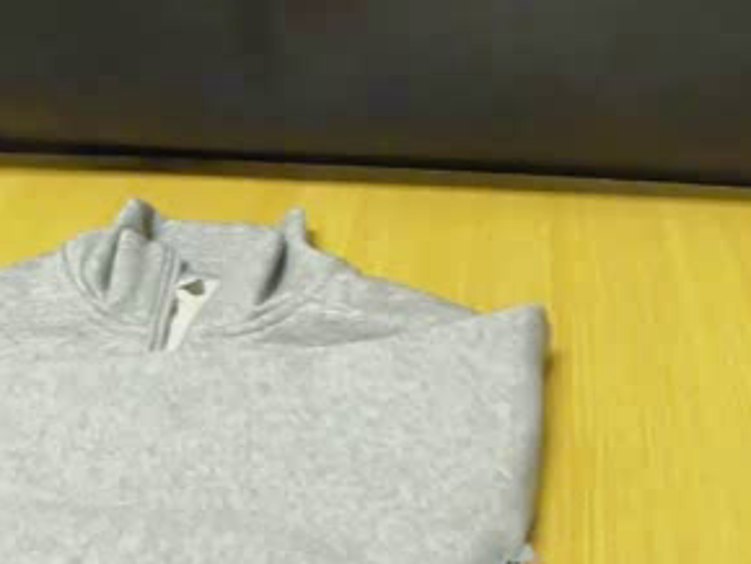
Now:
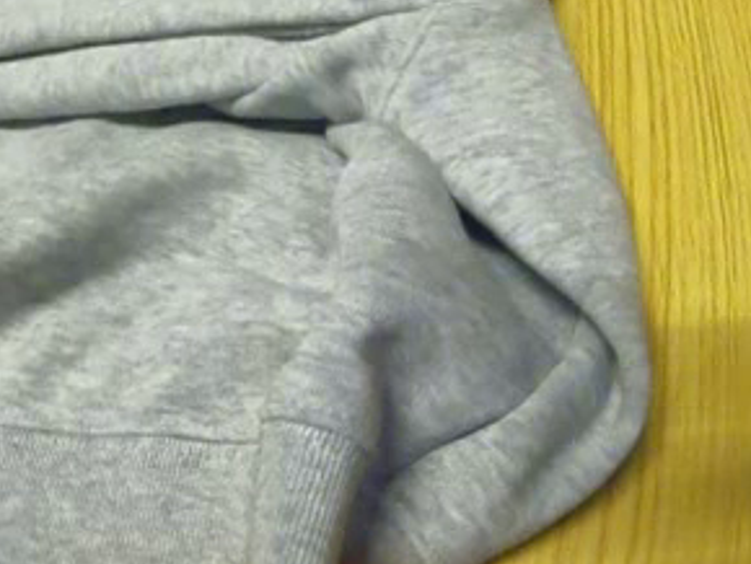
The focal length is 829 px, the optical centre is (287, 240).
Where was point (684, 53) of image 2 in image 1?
out of view
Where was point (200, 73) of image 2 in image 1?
out of view
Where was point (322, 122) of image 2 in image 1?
out of view
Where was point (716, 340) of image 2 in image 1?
out of view
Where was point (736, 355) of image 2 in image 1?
out of view
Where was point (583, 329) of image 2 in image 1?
out of view
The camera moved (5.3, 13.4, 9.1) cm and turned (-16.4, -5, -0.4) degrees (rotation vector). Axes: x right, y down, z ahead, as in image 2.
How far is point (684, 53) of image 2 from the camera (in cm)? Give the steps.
Same point in image 1: out of view, so can't triangulate
Estimated depth ~ 23.4 cm
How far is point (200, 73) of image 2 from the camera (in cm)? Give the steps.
Same point in image 1: out of view, so can't triangulate
Estimated depth ~ 21.4 cm
